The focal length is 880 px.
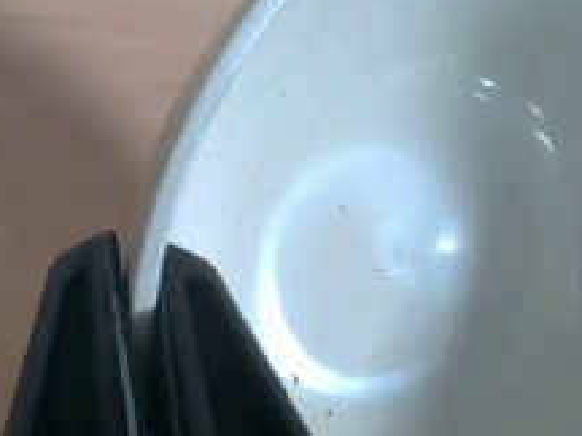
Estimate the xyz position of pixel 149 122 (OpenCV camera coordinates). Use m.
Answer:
(-0.041, -0.028, 0.256)

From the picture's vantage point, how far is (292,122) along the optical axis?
151 millimetres

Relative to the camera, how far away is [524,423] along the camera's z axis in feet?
0.58

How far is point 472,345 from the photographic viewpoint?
0.18 m

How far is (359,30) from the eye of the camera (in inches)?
5.89

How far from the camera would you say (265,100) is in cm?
14.4

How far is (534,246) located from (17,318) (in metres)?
0.11

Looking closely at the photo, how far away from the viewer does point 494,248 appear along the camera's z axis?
18.0 cm

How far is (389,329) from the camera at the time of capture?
0.17 m

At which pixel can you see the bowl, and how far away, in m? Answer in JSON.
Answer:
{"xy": [559, 302], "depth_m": 0.182}

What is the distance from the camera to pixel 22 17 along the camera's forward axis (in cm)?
24.9

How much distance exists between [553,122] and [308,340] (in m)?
0.06

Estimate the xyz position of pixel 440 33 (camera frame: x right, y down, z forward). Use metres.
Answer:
(0.023, -0.030, 0.160)

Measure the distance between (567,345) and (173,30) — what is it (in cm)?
16.2
